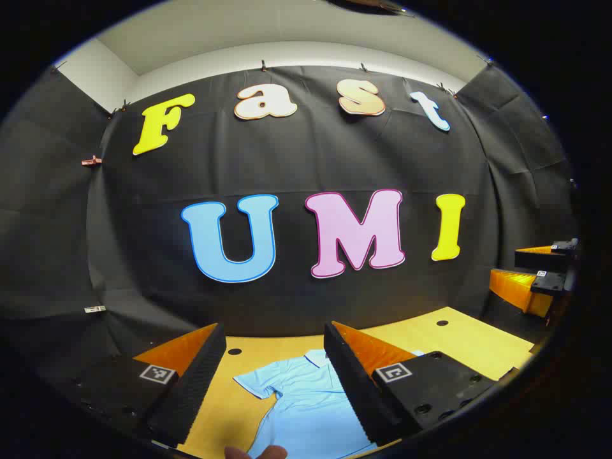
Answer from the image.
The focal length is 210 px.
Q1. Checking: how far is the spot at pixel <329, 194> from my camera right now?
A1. 67.2 cm

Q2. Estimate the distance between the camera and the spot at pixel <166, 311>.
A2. 63.8 cm

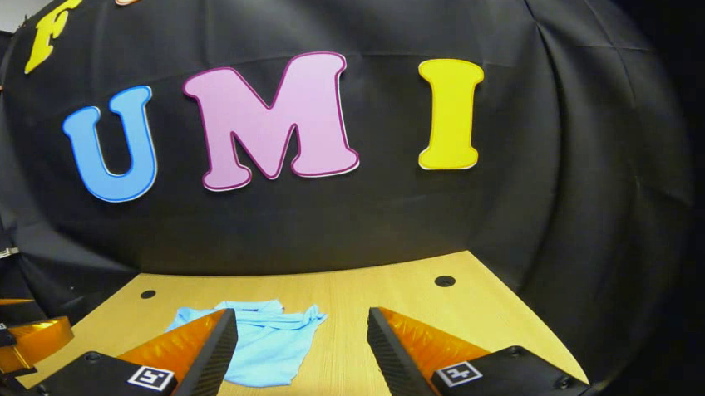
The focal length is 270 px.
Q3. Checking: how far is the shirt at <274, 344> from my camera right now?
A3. 44.2 cm

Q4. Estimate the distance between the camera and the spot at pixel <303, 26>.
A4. 45.0 cm

